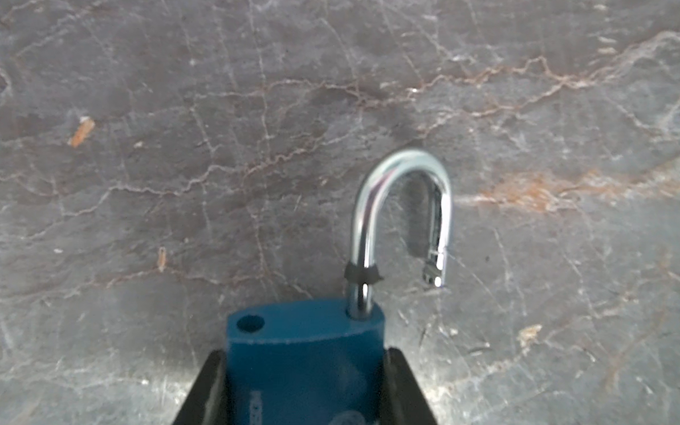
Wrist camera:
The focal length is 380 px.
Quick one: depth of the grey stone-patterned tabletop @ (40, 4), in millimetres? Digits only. 87
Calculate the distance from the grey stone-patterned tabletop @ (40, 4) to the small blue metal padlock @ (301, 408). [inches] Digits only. 4.6
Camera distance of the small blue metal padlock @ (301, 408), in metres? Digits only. 0.091
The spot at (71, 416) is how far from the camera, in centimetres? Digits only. 11.0
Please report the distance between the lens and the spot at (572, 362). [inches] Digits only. 5.2
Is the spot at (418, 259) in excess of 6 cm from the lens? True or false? True.
